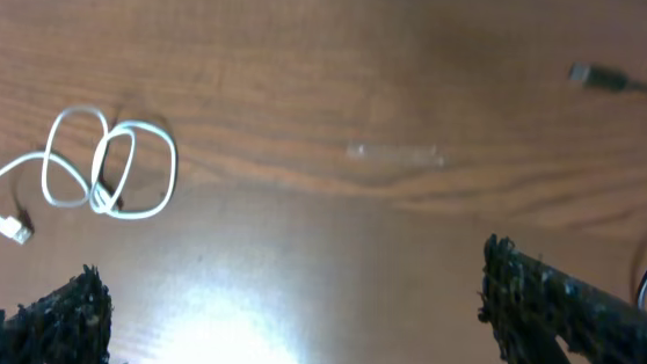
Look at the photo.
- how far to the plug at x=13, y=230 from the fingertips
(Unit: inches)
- Around 14.4 in, I'd say.
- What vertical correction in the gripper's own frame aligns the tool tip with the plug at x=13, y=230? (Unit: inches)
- The gripper should go 5.5 in down.
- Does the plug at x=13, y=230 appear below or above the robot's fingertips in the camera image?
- The plug at x=13, y=230 appears above the robot's fingertips in the camera image.
